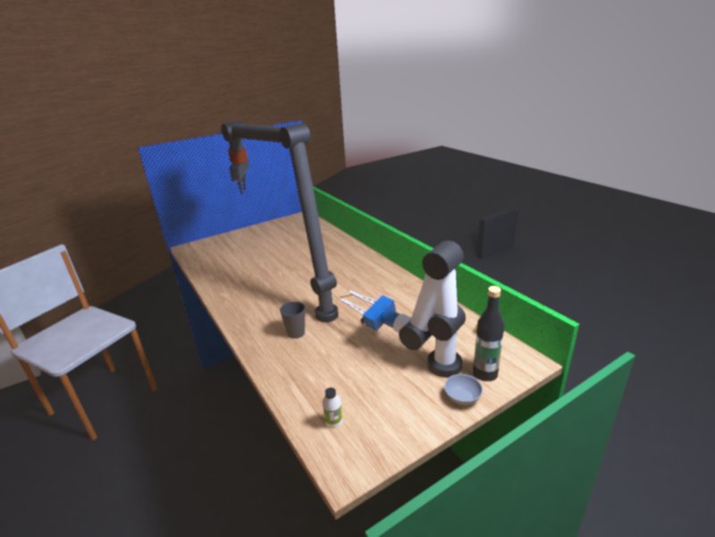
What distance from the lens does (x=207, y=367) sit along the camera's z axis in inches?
105.13

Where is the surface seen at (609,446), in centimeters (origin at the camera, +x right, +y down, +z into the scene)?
(116.8, 82.3, 202.9)

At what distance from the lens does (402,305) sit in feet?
5.531

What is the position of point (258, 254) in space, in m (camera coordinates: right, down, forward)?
(-0.485, -0.068, 2.146)

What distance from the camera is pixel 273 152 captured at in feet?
7.811

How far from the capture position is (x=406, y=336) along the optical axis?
51.94 inches

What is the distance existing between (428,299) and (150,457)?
170.0 cm

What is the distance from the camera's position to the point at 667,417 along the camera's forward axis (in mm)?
2153

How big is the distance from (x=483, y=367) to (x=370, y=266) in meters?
0.818

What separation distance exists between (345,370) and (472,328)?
0.480 meters

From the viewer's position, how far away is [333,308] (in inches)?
64.31

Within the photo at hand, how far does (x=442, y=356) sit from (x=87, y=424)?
1.893 metres

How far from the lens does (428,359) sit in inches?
53.47

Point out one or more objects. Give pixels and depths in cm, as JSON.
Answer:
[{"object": "bowl", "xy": [463, 388], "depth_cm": 128.0}, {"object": "cup", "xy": [294, 321], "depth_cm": 149.4}, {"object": "bottle", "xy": [332, 408], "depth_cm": 115.0}]

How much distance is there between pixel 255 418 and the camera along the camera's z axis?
2295 mm

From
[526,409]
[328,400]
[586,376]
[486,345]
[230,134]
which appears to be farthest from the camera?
[586,376]

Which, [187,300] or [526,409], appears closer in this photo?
[526,409]

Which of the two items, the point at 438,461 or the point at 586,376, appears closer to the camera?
the point at 438,461
